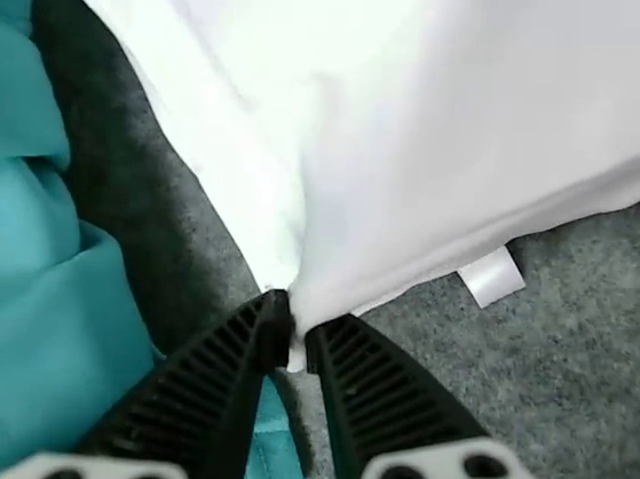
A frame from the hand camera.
The teal shirt at column 30, row 240 is how far from the camera? Answer in cm. approximately 12.5 centimetres
Point column 120, row 66 is how far from the camera? Answer in cm. approximately 15.6 centimetres
Point column 124, row 325 is how far from the camera? Answer in cm. approximately 14.3 centimetres
Point column 132, row 402 is how far from the camera? Answer in cm. approximately 9.0 centimetres
Point column 523, row 206 is how far from the camera? Answer in cm. approximately 13.4 centimetres
Point column 276, row 170 is how far from the camera? Answer in cm. approximately 14.5 centimetres
How far from the camera would you say point column 308, row 161 is? Answer in cm. approximately 14.0 centimetres
